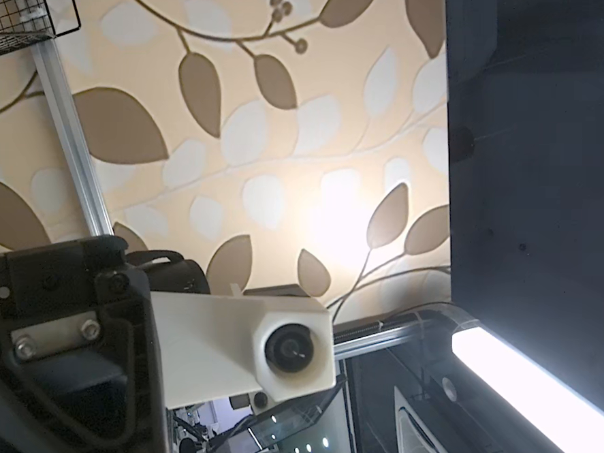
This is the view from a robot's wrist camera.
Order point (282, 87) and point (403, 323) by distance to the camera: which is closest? point (282, 87)
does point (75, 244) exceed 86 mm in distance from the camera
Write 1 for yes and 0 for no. 1
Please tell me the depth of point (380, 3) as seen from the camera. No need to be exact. ~675 mm
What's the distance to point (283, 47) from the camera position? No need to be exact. ~646 mm
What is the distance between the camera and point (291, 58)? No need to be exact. ~653 mm
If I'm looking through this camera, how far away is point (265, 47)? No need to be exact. ~637 mm
